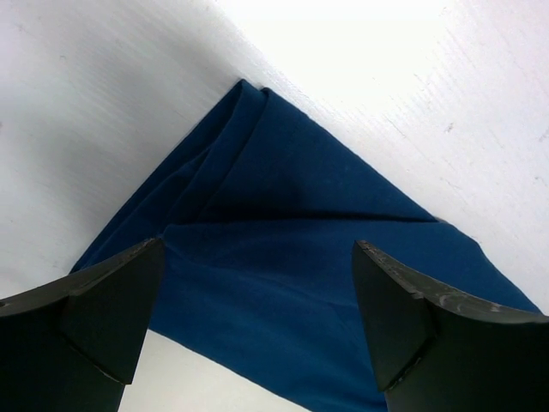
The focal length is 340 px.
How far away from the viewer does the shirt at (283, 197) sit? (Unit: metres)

0.194 m

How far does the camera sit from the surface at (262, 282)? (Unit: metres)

0.227 m

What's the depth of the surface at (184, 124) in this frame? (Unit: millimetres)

172 mm

